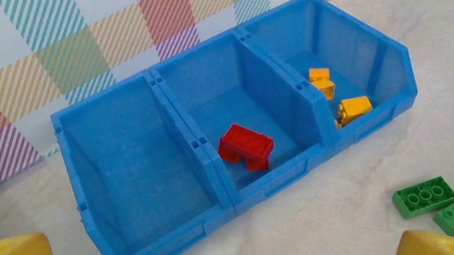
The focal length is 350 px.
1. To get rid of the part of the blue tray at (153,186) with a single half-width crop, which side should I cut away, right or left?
Left
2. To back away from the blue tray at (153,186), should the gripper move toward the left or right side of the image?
Right
